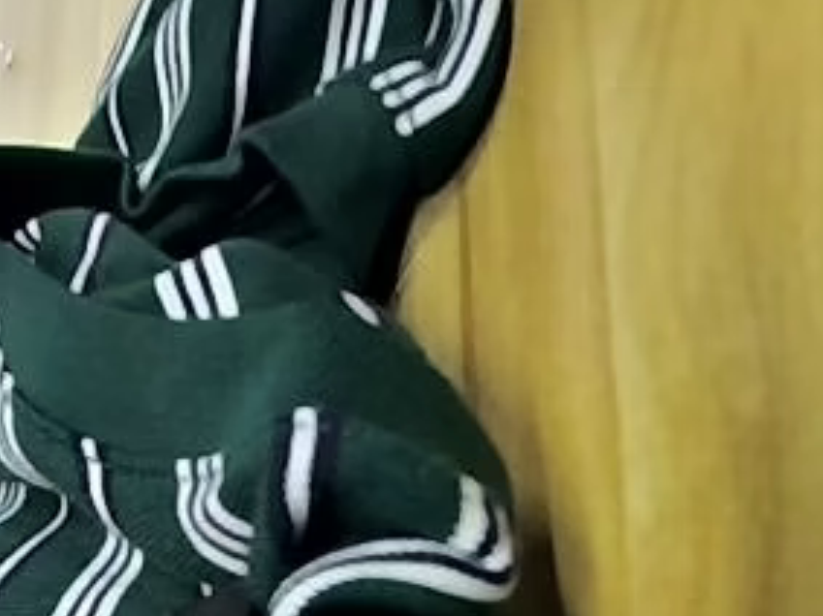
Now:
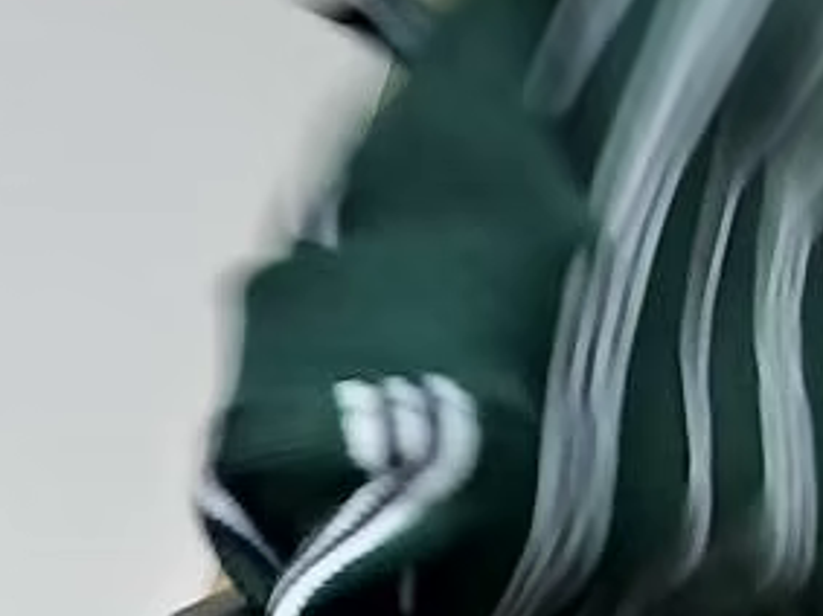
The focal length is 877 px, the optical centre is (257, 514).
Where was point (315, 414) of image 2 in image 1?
moved
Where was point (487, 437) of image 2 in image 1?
moved
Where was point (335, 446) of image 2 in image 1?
moved
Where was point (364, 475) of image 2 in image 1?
moved
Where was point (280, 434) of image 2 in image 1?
moved
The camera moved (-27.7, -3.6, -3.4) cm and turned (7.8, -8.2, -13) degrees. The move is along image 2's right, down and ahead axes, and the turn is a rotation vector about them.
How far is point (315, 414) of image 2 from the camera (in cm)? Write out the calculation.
Match in image 1: it moved, so can't triangulate
Depth ≈ 8.2 cm
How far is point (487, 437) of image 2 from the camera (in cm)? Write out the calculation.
Match in image 1: it moved, so can't triangulate
Depth ≈ 8.9 cm
